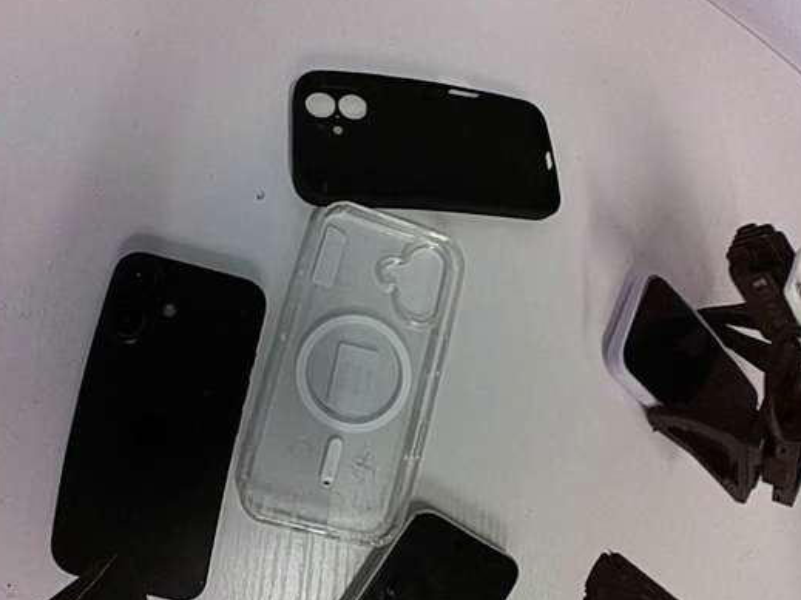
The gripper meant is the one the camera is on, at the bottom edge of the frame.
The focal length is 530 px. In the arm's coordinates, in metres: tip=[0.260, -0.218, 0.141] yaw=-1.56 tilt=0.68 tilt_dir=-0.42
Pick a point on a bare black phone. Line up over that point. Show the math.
Bare black phone: pixel (161, 412)
Going straight down, the gripper lands at: (260, 493)
Offset right in the image ≈ -0.045 m
Offset up in the image ≈ 0.035 m
Image right, in the arm's axes = (cos(yaw), sin(yaw)) = (cos(-1.56), sin(-1.56)) = (0.011, -1.000)
Image up, in the arm's axes = (-sin(yaw), cos(yaw)) = (1.000, 0.011)
Move = offset right × image right + offset up × image up = -0.045 × (0.011, -1.000) + 0.035 × (1.000, 0.011) = (0.035, 0.045) m
Target = tip + move = (0.260, -0.218) + (0.035, 0.045) = (0.295, -0.173) m
Length of the move = √(0.035² + 0.045²) = 0.057 m
Lined up already (within 0.02 m)? 0.057 ≥ 0.02, so no
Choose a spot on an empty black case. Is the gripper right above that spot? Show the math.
Empty black case: pixel (423, 142)
Going straight down, the gripper lands at: (260, 493)
Offset right in the image ≈ 0.079 m
Offset up in the image ≈ 0.179 m
Image right, in the arm's axes = (cos(yaw), sin(yaw)) = (cos(-1.56), sin(-1.56)) = (0.011, -1.000)
Image up, in the arm's axes = (-sin(yaw), cos(yaw)) = (1.000, 0.011)
Move = offset right × image right + offset up × image up = 0.079 × (0.011, -1.000) + 0.179 × (1.000, 0.011) = (0.180, -0.077) m
Target = tip + move = (0.260, -0.218) + (0.180, -0.077) = (0.440, -0.295) m
Length of the move = √(0.180² + (-0.077)²) = 0.196 m
Lined up (within 0.02 m)? 0.196 ≥ 0.02, so no
